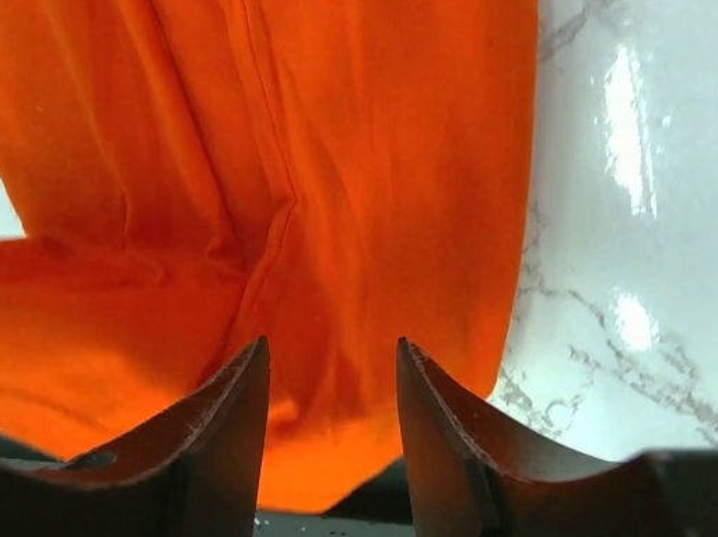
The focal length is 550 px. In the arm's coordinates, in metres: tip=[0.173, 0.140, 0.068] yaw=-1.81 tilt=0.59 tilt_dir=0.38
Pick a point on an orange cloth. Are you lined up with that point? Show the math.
Orange cloth: pixel (252, 137)
Where the gripper would land: (372, 298)
Offset right in the picture ≈ -0.049 m
Offset up in the picture ≈ 0.048 m
Picture right, in the arm's axes = (cos(yaw), sin(yaw)) = (cos(-1.81), sin(-1.81)) = (-0.237, -0.972)
Picture up, in the arm's axes = (-sin(yaw), cos(yaw)) = (0.972, -0.237)
Move = offset right · picture right + offset up · picture up = -0.049 · (-0.237, -0.972) + 0.048 · (0.972, -0.237) = (0.058, 0.036) m
Goal = tip + move = (0.173, 0.140) + (0.058, 0.036) = (0.231, 0.176) m
Distance to move = √(0.058² + 0.036²) = 0.068 m
Lined up (within 0.02 m)? 0.068 ≥ 0.02, so no
